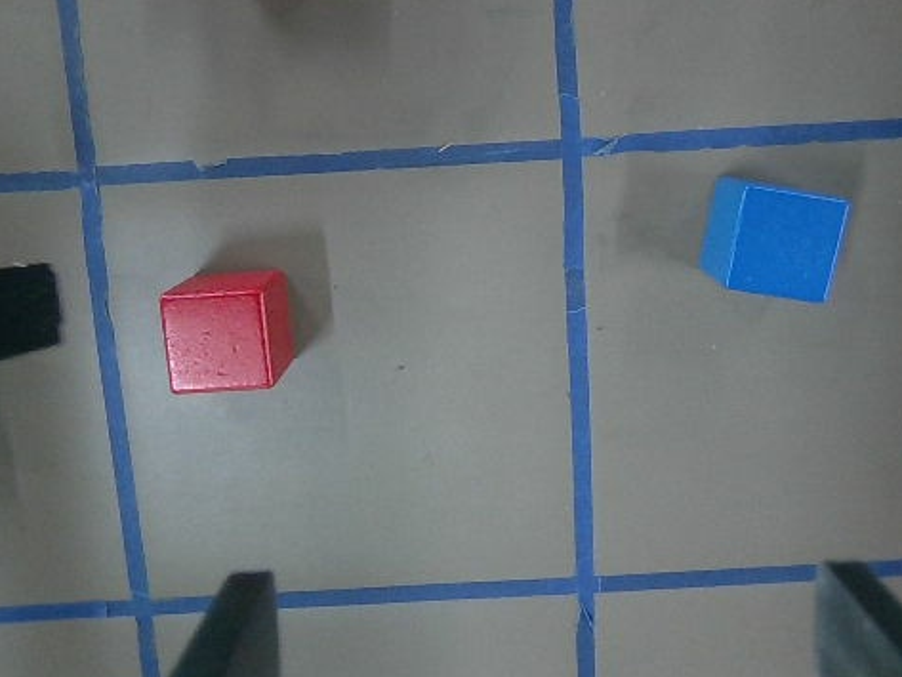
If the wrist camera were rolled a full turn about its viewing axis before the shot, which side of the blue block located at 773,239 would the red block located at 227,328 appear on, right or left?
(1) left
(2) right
1

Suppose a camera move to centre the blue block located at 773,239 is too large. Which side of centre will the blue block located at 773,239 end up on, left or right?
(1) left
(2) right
1

